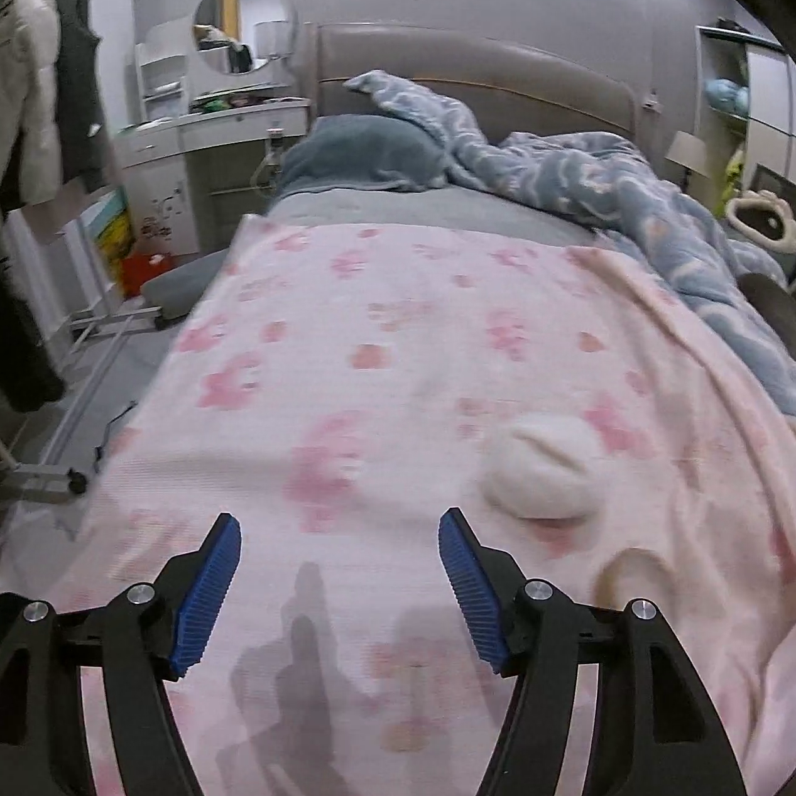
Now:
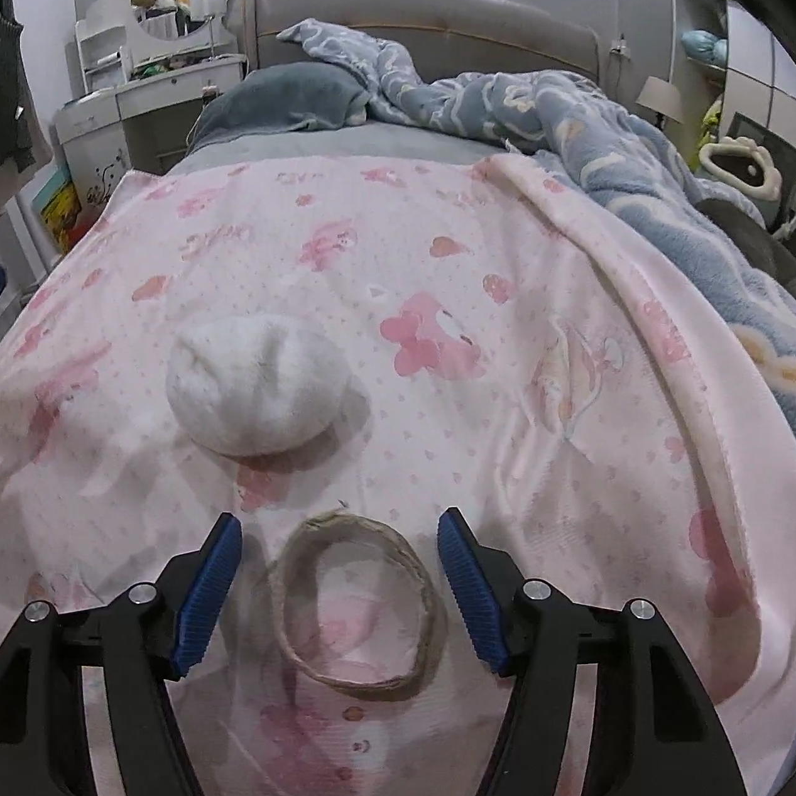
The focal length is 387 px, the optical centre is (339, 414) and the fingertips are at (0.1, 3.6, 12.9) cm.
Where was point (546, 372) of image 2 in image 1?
[696, 455]
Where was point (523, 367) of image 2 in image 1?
[670, 447]
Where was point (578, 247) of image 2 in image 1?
[698, 362]
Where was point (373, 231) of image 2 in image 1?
[536, 323]
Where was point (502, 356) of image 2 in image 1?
[655, 439]
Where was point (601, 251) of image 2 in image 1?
[717, 369]
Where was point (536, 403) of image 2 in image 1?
[685, 473]
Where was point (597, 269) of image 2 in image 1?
[713, 380]
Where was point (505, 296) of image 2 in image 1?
[643, 390]
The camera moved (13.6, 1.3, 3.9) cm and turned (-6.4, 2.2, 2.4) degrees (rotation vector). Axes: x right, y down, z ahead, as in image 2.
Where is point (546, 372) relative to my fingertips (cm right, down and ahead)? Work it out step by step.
Same point in image 1: (696, 455)
Lens distortion: too large to triangulate
Depth: about 13.9 cm
Right of the camera: about 8.4 cm
Down from the camera: about -1.7 cm
From the fingertips = (right, down, depth) - fingertips = (8.4, -1.7, 13.9) - (0.1, 3.6, 12.9) = (8.3, -5.3, 1.0) cm
Between the fingers? no
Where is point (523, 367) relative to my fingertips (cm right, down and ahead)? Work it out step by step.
Same point in image 1: (670, 447)
Lens distortion: too large to triangulate
Depth: about 15.7 cm
Right of the camera: about 8.2 cm
Down from the camera: about -2.1 cm
From the fingertips = (right, down, depth) - fingertips = (8.2, -2.1, 15.7) - (0.1, 3.6, 12.9) = (8.1, -5.7, 2.8) cm
Between the fingers? no
